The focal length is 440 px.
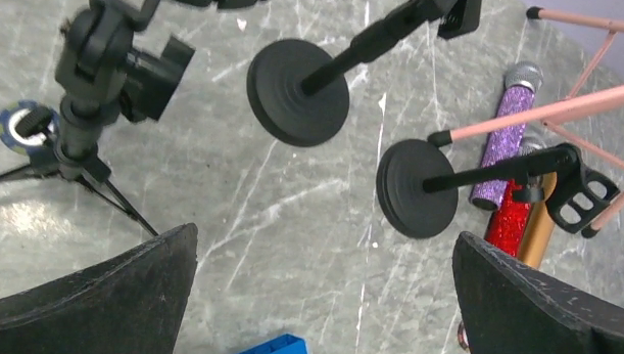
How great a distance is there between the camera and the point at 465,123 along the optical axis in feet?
1.880

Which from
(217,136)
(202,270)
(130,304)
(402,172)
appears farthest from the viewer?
(402,172)

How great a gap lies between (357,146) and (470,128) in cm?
14.2

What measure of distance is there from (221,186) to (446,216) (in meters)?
0.262

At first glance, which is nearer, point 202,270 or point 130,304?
point 130,304

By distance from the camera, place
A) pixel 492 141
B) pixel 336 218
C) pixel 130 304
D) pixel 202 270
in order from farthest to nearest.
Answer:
pixel 492 141 → pixel 336 218 → pixel 202 270 → pixel 130 304

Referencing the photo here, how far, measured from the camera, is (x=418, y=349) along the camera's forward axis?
1.533 feet

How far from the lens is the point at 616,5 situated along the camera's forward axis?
0.675 metres

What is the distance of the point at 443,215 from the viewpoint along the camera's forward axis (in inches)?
19.63

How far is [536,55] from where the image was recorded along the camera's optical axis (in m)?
0.692

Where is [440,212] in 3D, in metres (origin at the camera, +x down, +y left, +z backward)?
(0.040, -0.148, -0.496)

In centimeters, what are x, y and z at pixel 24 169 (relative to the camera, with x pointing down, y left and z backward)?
(-0.5, 19.9, -31.8)

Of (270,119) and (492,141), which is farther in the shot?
(492,141)

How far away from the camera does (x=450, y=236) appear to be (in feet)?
1.714

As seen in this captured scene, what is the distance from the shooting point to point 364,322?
0.440m

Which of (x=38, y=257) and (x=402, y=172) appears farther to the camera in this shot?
(x=402, y=172)

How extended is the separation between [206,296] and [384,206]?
0.205m

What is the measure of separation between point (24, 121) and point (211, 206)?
157 mm

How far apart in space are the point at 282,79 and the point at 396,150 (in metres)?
0.149

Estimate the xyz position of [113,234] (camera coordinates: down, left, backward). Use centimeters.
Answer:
(4.4, 15.0, -34.4)

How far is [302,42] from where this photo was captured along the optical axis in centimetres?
44.7

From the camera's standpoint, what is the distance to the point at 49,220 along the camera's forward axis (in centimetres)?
32.5

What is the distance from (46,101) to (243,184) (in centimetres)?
16.2
